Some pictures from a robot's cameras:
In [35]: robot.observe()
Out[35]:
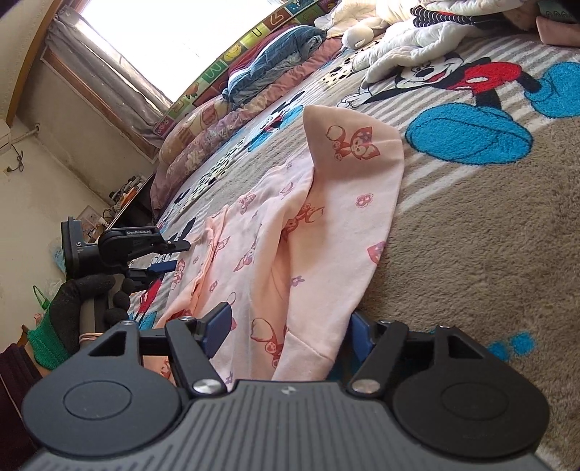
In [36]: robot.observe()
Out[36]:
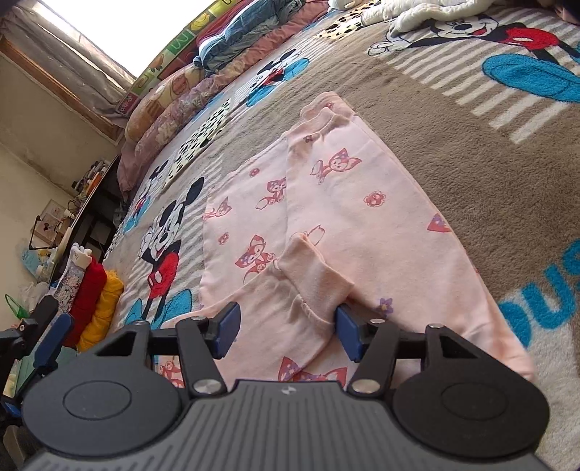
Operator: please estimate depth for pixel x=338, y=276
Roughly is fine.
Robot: 15 centimetres
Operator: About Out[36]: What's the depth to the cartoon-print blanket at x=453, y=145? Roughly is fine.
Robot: 17 centimetres
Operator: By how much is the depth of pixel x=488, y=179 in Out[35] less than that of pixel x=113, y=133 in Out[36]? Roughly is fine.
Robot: 138 centimetres
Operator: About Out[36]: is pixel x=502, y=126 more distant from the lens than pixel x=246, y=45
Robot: no
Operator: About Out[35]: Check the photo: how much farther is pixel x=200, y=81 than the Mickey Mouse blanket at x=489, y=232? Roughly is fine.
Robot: 133 centimetres
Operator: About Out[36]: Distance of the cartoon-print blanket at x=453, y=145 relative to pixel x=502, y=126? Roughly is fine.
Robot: 5 centimetres
